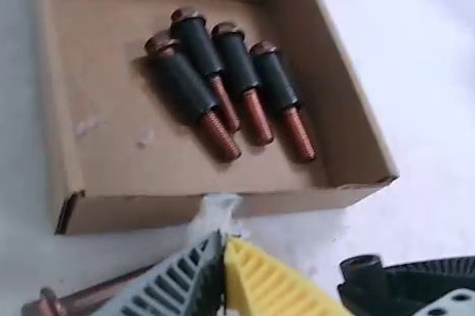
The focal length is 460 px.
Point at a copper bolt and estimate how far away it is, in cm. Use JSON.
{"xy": [209, 123], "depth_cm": 23.2}
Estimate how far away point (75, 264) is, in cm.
18.3
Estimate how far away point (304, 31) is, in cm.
27.3
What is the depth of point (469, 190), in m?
0.320
